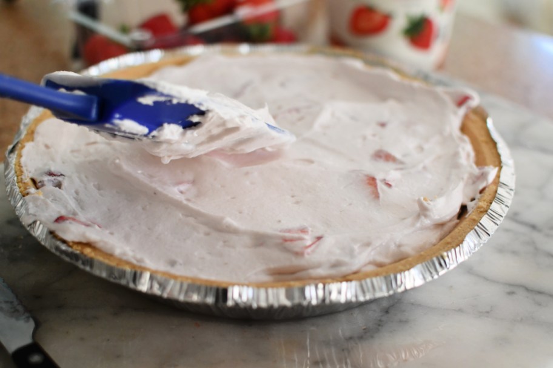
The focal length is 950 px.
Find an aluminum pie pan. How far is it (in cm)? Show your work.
Position in the image: (270, 295)
Edge pixels: (16, 211), (481, 244)
Apparent size = sqrt((481 - 16)^2 + (244 - 211)^2) = 466 px
Real size: about 19.8 cm
Depth = focal length * real size / apparent size = 950 * 19.8 / 466 = 40.4 cm
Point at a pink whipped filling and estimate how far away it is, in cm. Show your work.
Position in the image: (261, 196)
Edge pixels: (28, 203), (494, 170)
Apparent size = sqrt((494 - 28)^2 + (203 - 170)^2) = 467 px
Real size: about 22.2 cm
Depth = focal length * real size / apparent size = 950 * 22.2 / 467 = 45.2 cm
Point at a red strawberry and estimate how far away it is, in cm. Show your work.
Position in the image: (100, 49)
Edge pixels: (82, 51), (126, 48)
Apparent size = sqrt((126 - 82)^2 + (51 - 48)^2) = 44 px
Real size: about 2.9 cm
Depth = focal length * real size / apparent size = 950 * 2.9 / 44 = 62.6 cm
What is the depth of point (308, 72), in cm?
58.2
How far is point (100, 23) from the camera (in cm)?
64.0
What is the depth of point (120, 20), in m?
0.631
